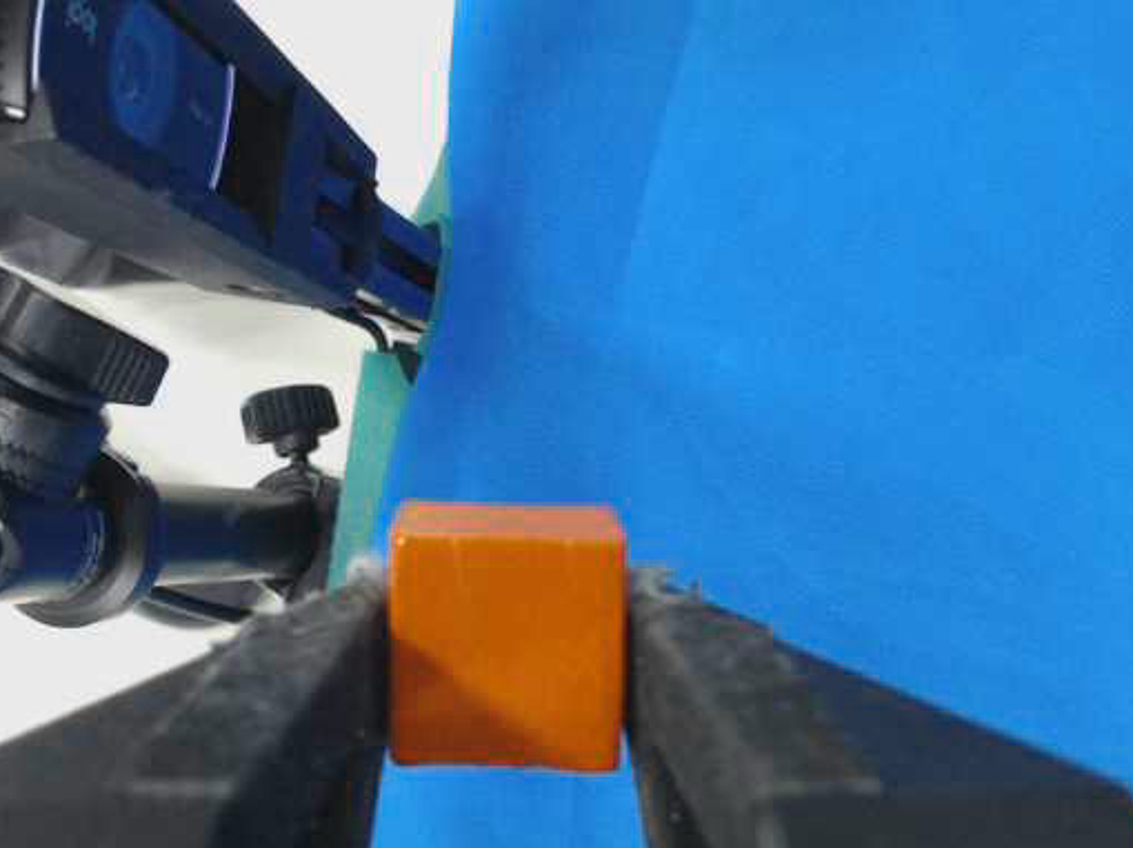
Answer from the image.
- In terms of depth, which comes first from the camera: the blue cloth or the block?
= block
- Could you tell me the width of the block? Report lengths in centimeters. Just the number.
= 2.3
